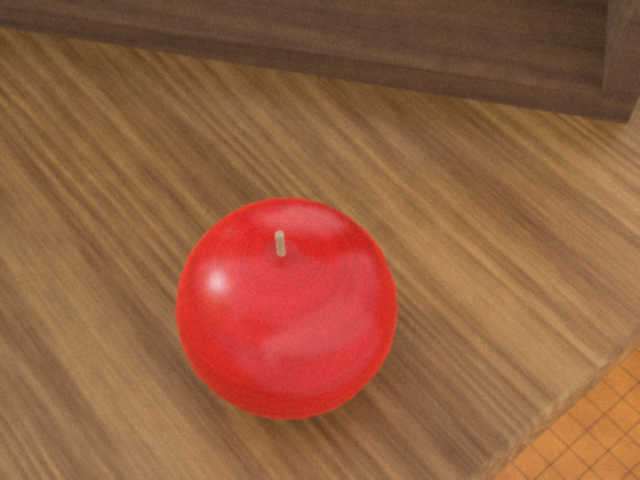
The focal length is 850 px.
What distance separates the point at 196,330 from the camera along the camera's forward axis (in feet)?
0.846

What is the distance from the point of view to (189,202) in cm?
34.7

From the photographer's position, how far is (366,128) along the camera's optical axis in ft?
1.203

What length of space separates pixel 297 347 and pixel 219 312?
0.025 meters

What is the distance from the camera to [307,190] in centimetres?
34.9

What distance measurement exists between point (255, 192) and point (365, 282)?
105mm

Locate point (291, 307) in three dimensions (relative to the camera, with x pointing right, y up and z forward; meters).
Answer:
(-0.008, -0.020, 0.247)

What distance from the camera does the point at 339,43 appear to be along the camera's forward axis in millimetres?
375

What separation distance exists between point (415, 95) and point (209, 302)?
0.166 meters

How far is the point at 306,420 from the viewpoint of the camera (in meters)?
0.295

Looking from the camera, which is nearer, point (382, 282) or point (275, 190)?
point (382, 282)

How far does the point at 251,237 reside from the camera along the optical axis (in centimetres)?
25.8

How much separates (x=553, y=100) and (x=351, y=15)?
9.7 centimetres

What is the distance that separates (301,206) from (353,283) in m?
0.032

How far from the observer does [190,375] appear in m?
0.305

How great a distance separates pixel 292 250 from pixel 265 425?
7.4 centimetres

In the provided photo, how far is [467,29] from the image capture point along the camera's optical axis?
379mm

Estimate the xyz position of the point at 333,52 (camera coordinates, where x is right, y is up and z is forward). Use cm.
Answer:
(0.6, 8.2, 37.2)

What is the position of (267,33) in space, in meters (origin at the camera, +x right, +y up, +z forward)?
(-0.023, 0.092, 0.380)

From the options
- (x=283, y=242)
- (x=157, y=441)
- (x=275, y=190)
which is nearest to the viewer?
(x=283, y=242)

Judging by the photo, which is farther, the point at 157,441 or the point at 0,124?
the point at 0,124

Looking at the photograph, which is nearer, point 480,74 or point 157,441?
point 157,441

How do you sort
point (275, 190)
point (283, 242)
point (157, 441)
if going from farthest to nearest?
point (275, 190) → point (157, 441) → point (283, 242)
